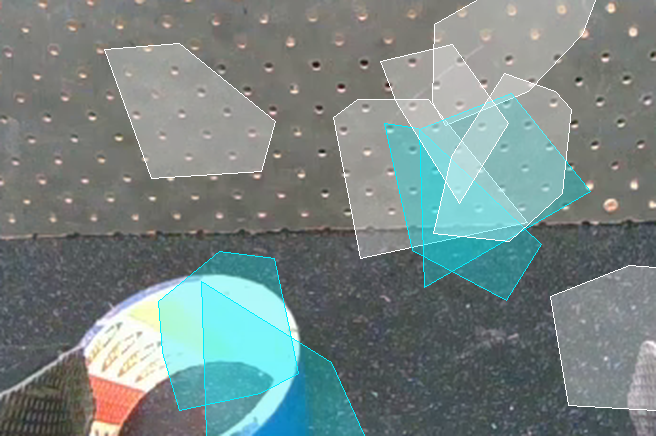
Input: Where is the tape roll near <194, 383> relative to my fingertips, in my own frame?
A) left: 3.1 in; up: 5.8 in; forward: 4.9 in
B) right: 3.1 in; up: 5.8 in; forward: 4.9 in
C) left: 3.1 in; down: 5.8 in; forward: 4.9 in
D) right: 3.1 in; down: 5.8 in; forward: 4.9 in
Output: C) left: 3.1 in; down: 5.8 in; forward: 4.9 in
